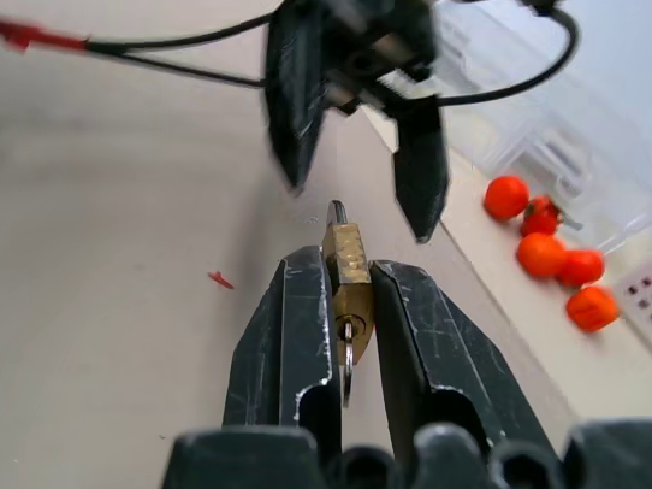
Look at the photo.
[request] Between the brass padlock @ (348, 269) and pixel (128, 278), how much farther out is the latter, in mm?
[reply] It's 120mm deeper.
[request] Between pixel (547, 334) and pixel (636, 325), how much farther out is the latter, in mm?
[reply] It's 78mm deeper.
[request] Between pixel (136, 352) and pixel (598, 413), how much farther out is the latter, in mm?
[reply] It's 150mm deeper.
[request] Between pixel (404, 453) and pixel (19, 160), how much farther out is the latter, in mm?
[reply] It's 154mm deeper.
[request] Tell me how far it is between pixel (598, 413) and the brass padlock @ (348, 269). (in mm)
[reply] I get 339mm.
